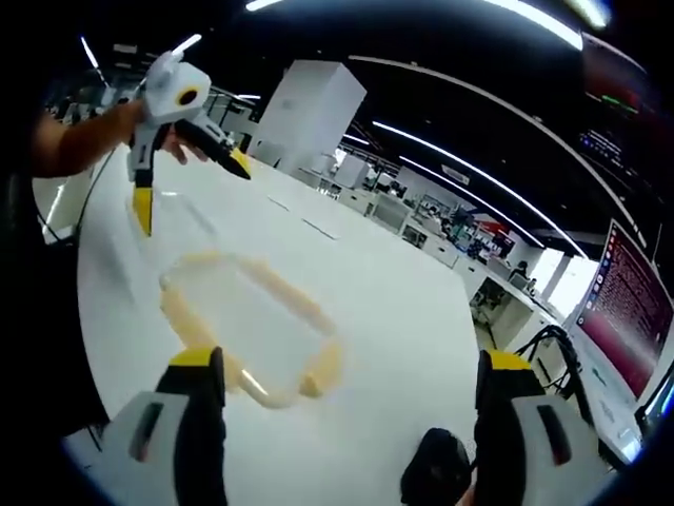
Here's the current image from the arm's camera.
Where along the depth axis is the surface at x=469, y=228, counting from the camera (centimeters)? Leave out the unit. 449.8
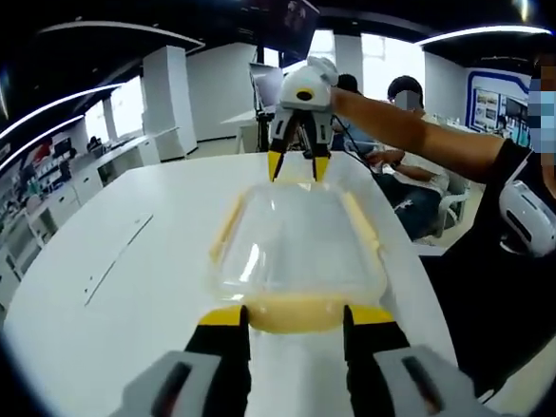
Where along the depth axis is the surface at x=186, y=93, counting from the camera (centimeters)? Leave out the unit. 350.4
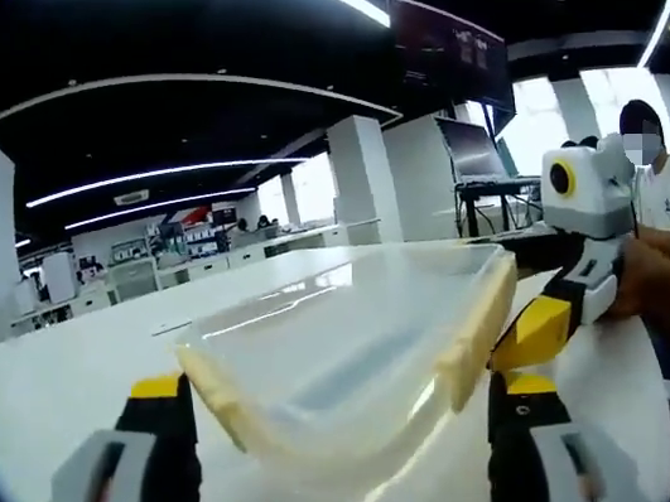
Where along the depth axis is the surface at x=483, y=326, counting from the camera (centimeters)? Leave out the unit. 7.9
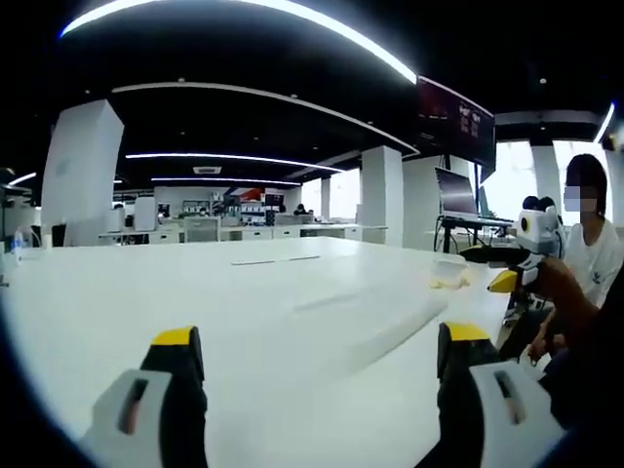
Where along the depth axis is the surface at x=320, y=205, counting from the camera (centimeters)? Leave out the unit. 567.2
